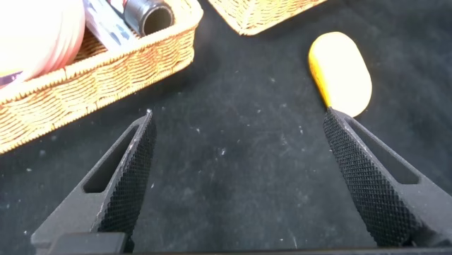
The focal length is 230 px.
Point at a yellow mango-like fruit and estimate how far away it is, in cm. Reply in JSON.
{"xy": [340, 71], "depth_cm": 27.1}
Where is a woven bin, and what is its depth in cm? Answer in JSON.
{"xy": [63, 95], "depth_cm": 19.1}
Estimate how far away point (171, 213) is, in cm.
20.6
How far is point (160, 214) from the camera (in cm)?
20.4
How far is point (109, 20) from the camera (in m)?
0.226
